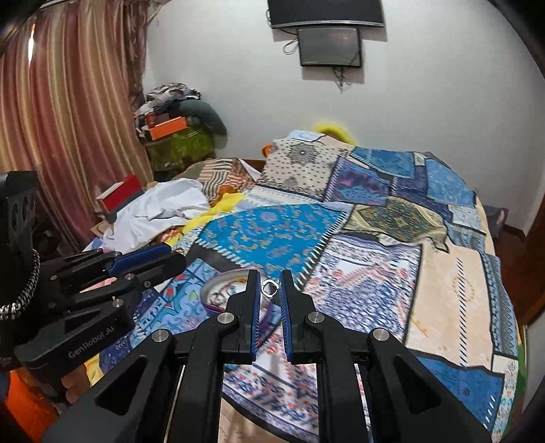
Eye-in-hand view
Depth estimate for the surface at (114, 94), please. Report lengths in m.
1.18
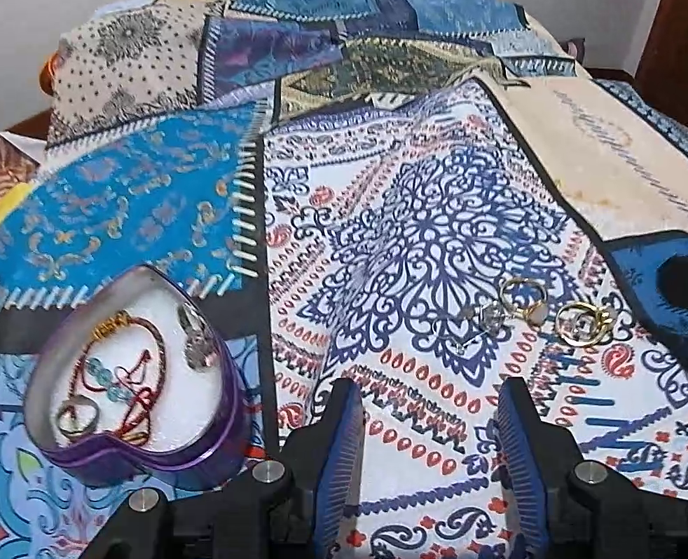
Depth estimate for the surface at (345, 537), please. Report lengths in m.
0.10
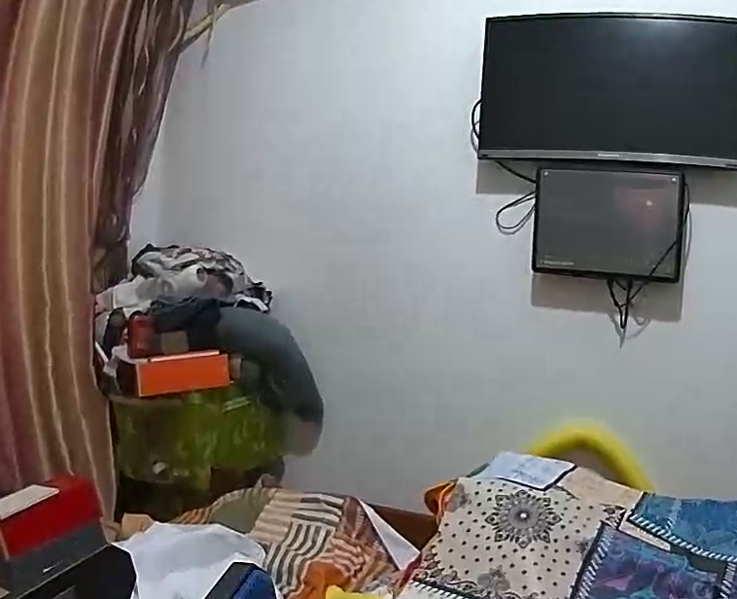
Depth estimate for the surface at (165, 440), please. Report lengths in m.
1.74
